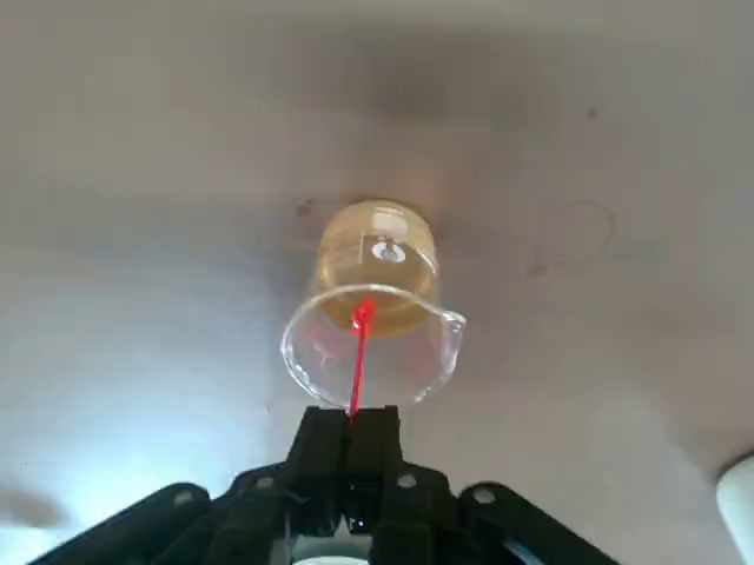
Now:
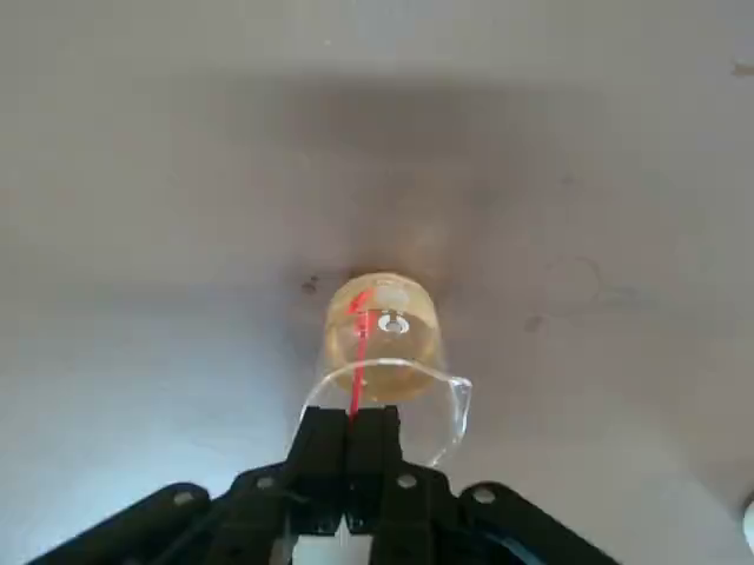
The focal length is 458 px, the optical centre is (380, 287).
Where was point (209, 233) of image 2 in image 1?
[199, 142]
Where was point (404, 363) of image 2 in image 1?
[397, 291]
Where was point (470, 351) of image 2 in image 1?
[467, 294]
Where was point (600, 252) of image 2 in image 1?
[616, 198]
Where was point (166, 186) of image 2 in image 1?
[154, 84]
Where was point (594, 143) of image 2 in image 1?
[627, 72]
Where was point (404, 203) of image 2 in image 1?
[412, 124]
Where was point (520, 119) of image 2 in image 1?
[548, 37]
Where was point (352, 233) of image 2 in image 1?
[354, 155]
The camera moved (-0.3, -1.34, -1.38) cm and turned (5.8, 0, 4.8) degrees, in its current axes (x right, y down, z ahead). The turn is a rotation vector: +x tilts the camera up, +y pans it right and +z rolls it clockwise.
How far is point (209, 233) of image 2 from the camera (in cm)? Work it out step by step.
Match in image 1: (199, 142)
Lens distortion: small
Without the rotation = (199, 142) rotated by (-5.8, 0, -4.8) degrees = (194, 207)
Disparity in y = 207 − 233 = -26 px
Pixels from centre = 207 − 287 = -80 px
Depth = (focal length × move down − pixels from centre × move ahead) ÷ disparity = (458 × (-1.34) − (-80) × (-1.38)) ÷ (-26) = (-613.72 − 110.4) ÷ (-26) = -724.12 ÷ (-26) = 27.9 cm
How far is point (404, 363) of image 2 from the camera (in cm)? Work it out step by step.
Match in image 1: (397, 291)
Lens distortion: small
Without the rotation = (397, 291) rotated by (-5.8, 0, -4.8) degrees = (399, 336)
Disparity in y = 336 − 363 = -27 px
Pixels from centre = 336 − 287 = 49 px
Depth = (focal length × move down − pixels from centre × move ahead) ÷ disparity = (458 × (-1.34) − 49 × (-1.38)) ÷ (-27) = (-613.72 − (-67.62)) ÷ (-27) = -546.1 ÷ (-27) = 20.2 cm
